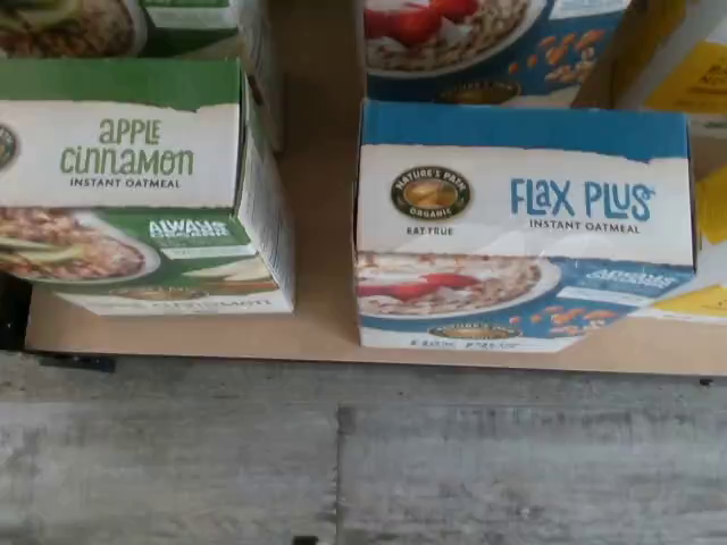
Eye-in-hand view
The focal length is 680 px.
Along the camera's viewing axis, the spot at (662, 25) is 39.5 cm out.
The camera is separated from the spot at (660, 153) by 25.5 cm.
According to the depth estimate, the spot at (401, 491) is 50.2 cm from the camera.
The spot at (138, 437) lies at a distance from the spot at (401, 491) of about 19.9 cm.
